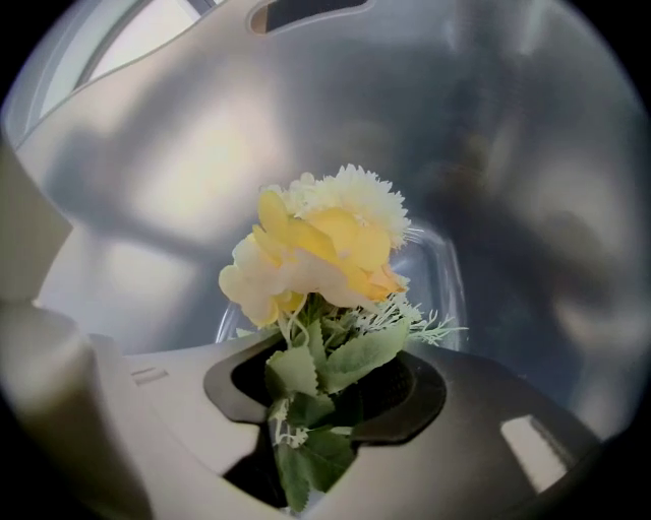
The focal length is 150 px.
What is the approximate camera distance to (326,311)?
3.55 inches

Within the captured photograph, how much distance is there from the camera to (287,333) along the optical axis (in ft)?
0.276

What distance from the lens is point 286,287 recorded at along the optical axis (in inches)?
3.29

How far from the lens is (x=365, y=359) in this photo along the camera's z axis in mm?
70

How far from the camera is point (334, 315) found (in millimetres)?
91

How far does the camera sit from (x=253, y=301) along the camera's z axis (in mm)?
88

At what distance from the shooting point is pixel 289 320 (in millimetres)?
86

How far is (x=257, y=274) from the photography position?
0.085 m

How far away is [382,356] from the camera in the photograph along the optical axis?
0.068 meters
